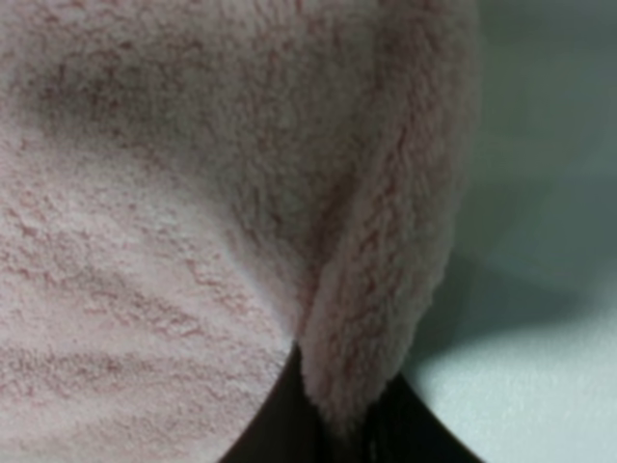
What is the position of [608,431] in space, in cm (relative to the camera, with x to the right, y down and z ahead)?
(5.6, 3.7, 10.9)

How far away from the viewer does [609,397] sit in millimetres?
106

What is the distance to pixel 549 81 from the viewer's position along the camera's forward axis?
0.269ft

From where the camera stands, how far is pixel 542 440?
0.376 feet

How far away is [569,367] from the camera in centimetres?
10.5

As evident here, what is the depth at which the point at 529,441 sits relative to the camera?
0.116 m

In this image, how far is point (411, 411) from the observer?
8.3 centimetres

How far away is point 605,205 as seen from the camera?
0.088 metres

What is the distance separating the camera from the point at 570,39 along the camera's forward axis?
0.079 m

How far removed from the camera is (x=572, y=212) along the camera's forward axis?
0.295 ft

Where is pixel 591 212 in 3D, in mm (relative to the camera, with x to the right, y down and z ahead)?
(43, -3, 89)

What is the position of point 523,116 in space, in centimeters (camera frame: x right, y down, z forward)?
(3.1, -1.6, 8.5)
